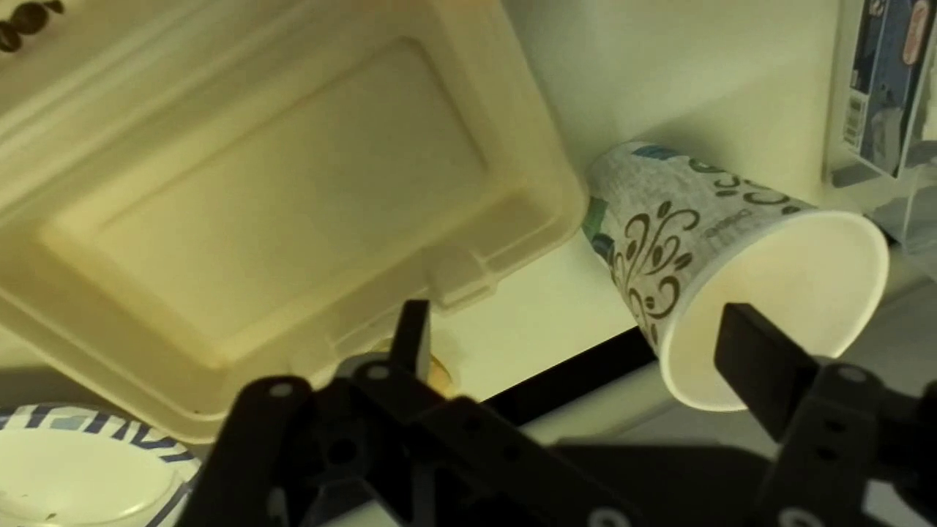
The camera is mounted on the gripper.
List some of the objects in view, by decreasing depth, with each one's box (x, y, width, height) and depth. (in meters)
1. white patterned paper plate: [0, 405, 201, 122], 0.289 m
2. clear plastic box: [826, 0, 111, 279], 0.261 m
3. blue package: [843, 0, 92, 177], 0.237 m
4. clear plastic box: [0, 0, 586, 442], 0.234 m
5. patterned paper cup: [583, 143, 305, 268], 0.195 m

